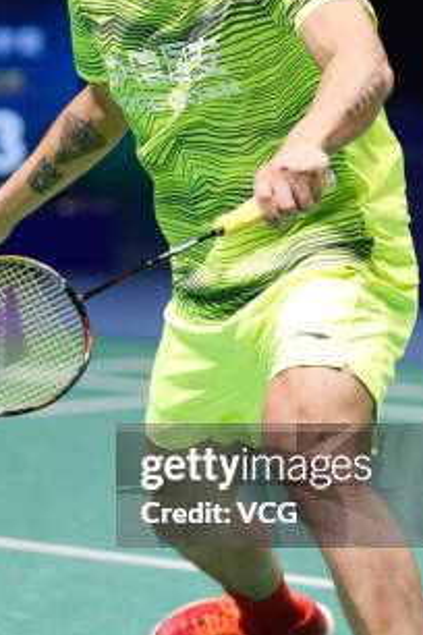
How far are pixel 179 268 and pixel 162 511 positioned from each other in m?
0.56

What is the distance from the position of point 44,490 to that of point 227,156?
15.7ft

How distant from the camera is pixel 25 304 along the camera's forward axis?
8.24 m

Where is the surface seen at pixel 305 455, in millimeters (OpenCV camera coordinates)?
(152, 223, 7344)

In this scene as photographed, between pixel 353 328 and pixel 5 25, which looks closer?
pixel 353 328

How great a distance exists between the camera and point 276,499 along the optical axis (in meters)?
12.0

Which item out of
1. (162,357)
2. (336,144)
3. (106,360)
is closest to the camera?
(336,144)

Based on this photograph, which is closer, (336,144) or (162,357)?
(336,144)

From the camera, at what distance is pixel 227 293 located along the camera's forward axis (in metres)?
8.09

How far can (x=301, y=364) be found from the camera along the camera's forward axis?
7.48 m

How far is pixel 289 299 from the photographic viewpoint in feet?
25.5

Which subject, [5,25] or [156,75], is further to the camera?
[5,25]

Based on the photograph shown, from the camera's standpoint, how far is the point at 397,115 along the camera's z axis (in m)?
20.0

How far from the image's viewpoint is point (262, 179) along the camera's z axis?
22.5 feet

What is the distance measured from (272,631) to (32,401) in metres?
1.13

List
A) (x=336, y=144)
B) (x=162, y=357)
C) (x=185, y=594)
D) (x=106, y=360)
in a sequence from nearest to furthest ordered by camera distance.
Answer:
(x=336, y=144) → (x=162, y=357) → (x=185, y=594) → (x=106, y=360)

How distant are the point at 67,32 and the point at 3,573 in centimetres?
1005

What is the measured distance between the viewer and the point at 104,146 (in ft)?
28.8

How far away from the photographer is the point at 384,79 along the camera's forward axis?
7194 millimetres

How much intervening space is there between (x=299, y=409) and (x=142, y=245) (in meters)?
16.3

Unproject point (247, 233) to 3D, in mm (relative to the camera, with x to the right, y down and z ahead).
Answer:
(64, -148, 8027)

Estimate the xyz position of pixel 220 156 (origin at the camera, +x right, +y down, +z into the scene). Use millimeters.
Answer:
(16, -284, 8026)

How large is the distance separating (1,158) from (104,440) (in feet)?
22.2
